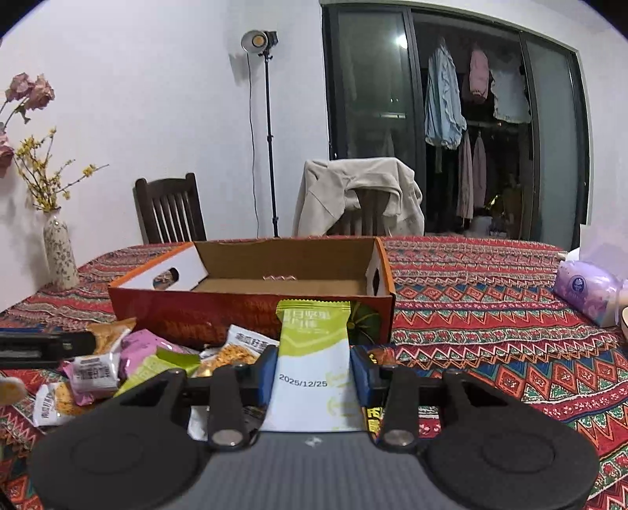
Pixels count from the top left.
Which of the two, the patterned tablecloth at x=490, y=314 or the open cardboard box at x=251, y=309, is further from the camera?
Answer: the patterned tablecloth
What depth would a depth sensor at the camera report for point x=532, y=157? Measure in centimetres.
Answer: approximately 259.2 centimetres
From this vantage point, how far off is point x=259, y=195? Measure in centimetres.
Answer: approximately 189.0 centimetres
Range to point x=139, y=438? Measure in centimetres.
Answer: approximately 4.8 centimetres
please estimate depth for point x=304, y=52
Measure in centimetres.
Answer: approximately 157.9 centimetres
Tell me the distance from the camera to point x=244, y=496. Measure in centimetres.
Answer: approximately 3.9 centimetres
